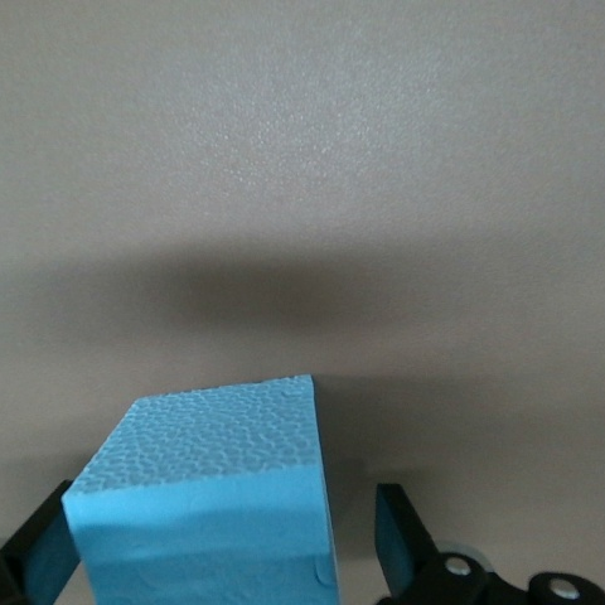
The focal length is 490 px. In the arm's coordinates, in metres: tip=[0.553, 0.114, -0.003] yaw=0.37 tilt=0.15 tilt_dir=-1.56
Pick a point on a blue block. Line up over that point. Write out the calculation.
Blue block: at (198, 507)
Going straight down, the gripper lands at: (235, 485)
Offset right in the picture ≈ -0.002 m
Offset up in the picture ≈ 0.029 m (measured in the arm's xy plane; from this camera angle, the point appears below the landing spot)
Picture right, in the arm's axes = (cos(yaw), sin(yaw)) = (cos(0.37), sin(0.37)) = (0.932, 0.362)
Picture up, in the arm's axes = (-sin(yaw), cos(yaw)) = (-0.362, 0.932)
Move = offset right × picture right + offset up × picture up = -0.002 × (0.932, 0.362) + 0.029 × (-0.362, 0.932) = (-0.012, 0.026) m
New position = tip + move = (0.553, 0.114) + (-0.012, 0.026) = (0.541, 0.140) m
Distance to move = √((-0.012)² + 0.026²) = 0.029 m
Lined up before moving (within 0.02 m)? 0.029 ≥ 0.02, so no
